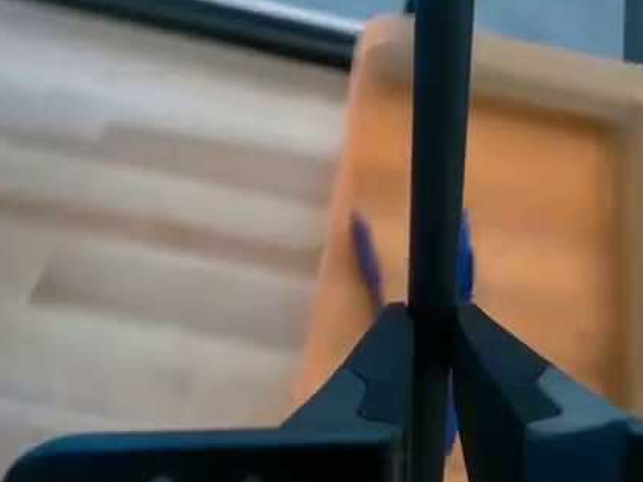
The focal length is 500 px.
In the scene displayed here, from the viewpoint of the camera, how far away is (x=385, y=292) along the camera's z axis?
0.293 meters

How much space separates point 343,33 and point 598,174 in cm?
19.7

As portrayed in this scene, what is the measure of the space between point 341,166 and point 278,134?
0.069 m

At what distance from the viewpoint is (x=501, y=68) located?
297 mm

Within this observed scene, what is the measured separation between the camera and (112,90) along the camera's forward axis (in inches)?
13.03

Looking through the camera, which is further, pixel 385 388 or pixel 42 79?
pixel 42 79

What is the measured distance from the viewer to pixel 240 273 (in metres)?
0.297

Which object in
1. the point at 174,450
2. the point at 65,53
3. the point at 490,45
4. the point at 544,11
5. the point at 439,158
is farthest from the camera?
the point at 544,11

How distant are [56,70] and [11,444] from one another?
0.217 m

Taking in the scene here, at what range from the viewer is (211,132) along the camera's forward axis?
0.324 m

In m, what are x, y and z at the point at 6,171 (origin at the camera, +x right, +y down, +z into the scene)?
(-0.179, -0.040, 0.313)

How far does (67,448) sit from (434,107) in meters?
0.072

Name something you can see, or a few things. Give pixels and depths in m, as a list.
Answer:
- orange bin (626, 223): 0.298 m
- slim dark stick (440, 146): 0.087 m

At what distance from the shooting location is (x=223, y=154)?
0.320 meters

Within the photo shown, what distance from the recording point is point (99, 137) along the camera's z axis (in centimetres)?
32.1

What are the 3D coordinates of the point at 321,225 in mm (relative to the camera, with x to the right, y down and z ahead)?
(1, -9, 307)

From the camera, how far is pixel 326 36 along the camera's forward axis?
33.2 cm

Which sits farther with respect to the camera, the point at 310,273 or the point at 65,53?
the point at 65,53
